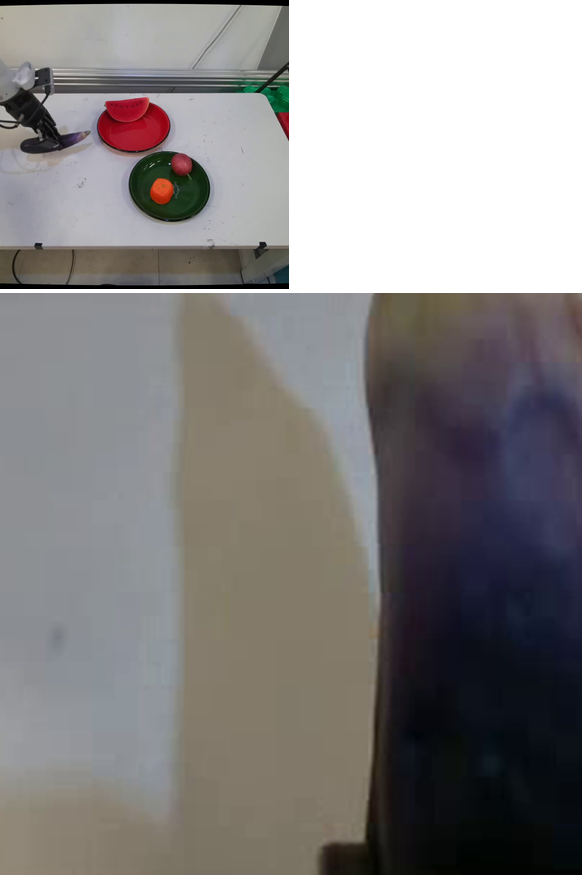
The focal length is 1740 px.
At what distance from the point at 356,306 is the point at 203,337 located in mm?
23

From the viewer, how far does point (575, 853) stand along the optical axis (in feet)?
0.485

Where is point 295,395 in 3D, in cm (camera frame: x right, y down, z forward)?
(0.1, -2.8, 26.2)

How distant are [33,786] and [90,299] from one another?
0.073m

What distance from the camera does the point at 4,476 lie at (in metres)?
0.257

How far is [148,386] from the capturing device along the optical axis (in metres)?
0.260

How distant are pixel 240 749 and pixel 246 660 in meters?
0.013

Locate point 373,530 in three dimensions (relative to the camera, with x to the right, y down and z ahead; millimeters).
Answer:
(12, -8, 261)

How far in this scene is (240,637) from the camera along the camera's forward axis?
0.847 ft

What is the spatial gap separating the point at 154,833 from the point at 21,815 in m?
0.020

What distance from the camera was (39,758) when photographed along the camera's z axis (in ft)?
0.834

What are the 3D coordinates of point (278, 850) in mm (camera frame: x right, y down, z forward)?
(-2, 39, 256)

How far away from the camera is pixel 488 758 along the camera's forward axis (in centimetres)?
14.7

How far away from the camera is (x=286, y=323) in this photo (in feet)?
0.864

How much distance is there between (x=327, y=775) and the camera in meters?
0.258

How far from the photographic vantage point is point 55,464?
0.258 metres
